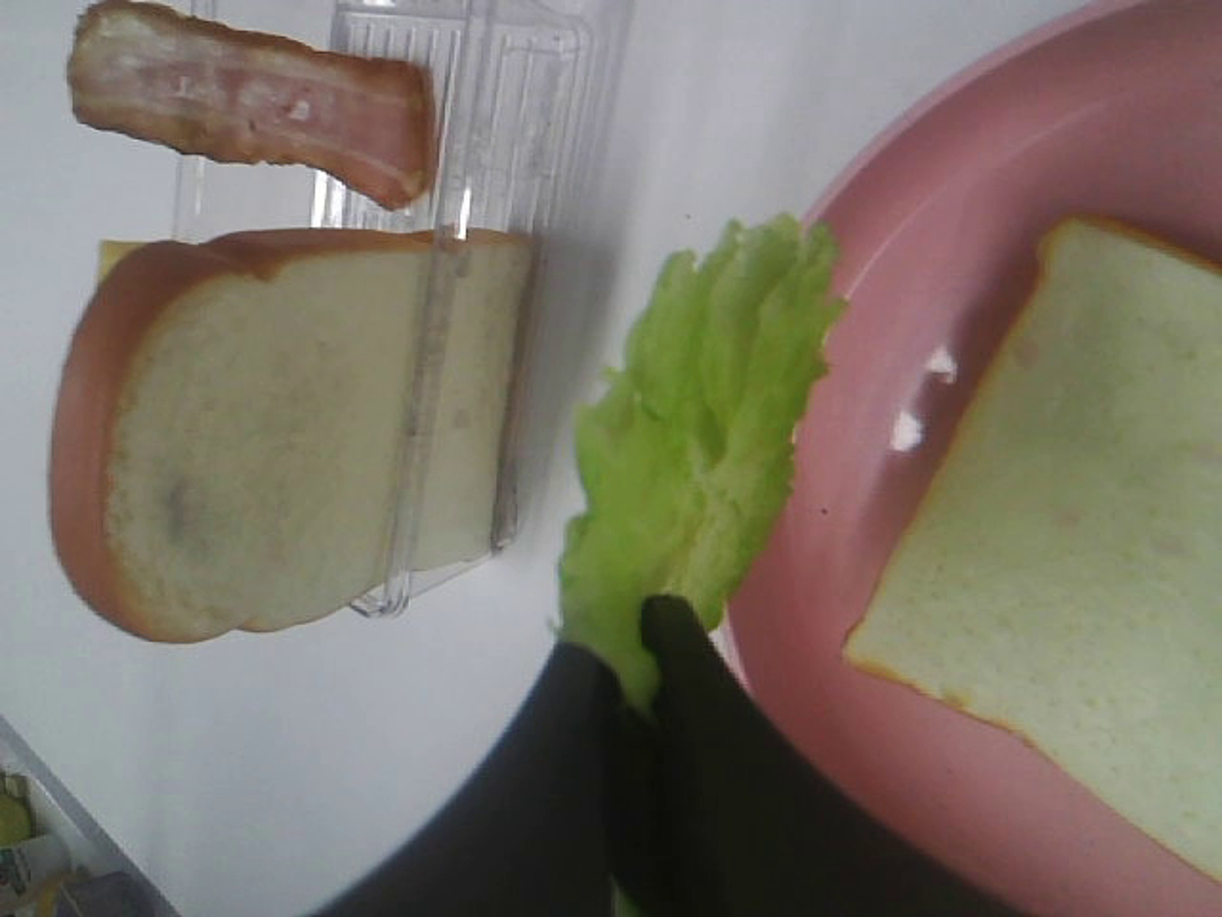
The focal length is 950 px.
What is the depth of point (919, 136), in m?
0.20
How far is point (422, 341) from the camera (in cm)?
26.0
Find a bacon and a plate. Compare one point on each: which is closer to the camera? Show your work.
Bacon: at (159, 75), depth ≈ 30.6 cm
Plate: at (1093, 115), depth ≈ 19.3 cm
Depths: 19.3 < 30.6
Closer to the camera: plate
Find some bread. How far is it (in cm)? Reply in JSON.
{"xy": [1045, 602], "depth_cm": 19.0}
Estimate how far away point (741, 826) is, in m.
0.07
